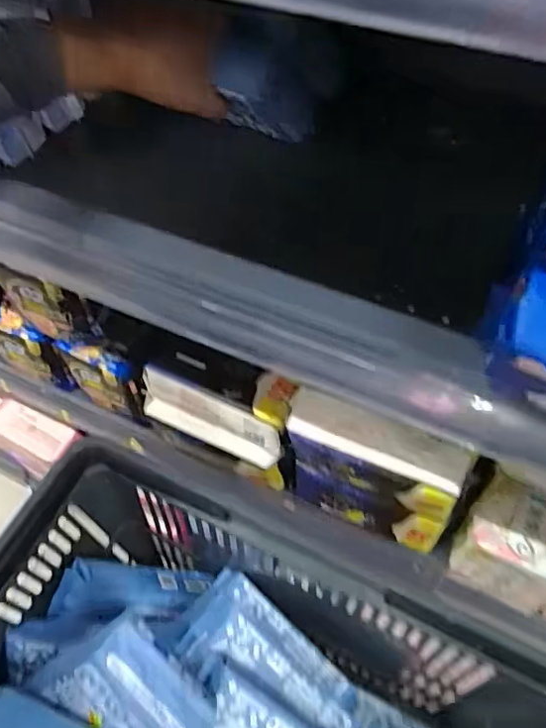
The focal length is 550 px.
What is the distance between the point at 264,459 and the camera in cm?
59.3

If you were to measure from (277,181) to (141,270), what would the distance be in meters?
0.214

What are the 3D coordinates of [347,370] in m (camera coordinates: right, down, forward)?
(0.051, 0.007, 0.386)

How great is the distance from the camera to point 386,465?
0.492m

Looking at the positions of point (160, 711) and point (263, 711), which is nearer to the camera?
point (160, 711)

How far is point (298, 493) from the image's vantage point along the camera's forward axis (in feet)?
2.066

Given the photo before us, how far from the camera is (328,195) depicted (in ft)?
1.872

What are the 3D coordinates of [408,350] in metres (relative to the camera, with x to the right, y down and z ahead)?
(0.089, -0.007, 0.366)

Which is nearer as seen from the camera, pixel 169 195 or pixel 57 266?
pixel 57 266

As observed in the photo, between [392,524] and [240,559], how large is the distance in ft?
0.553

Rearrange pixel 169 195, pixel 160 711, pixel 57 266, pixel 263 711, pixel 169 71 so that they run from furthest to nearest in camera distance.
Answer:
1. pixel 169 195
2. pixel 57 266
3. pixel 169 71
4. pixel 263 711
5. pixel 160 711

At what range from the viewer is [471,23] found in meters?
0.197

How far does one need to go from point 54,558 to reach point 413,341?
0.383 metres

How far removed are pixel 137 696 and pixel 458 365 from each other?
0.979 feet

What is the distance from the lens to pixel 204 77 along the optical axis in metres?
0.427

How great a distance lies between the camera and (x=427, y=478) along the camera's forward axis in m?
0.479

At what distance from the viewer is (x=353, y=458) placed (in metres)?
0.504

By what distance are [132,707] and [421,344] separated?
304mm

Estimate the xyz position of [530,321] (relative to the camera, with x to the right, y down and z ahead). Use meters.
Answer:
(0.129, -0.020, 0.284)

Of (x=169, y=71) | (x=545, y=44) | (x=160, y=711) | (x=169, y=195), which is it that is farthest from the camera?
(x=169, y=195)

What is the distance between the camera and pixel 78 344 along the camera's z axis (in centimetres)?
67.0

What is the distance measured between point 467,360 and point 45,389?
60.1cm

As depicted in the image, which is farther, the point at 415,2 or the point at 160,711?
the point at 160,711
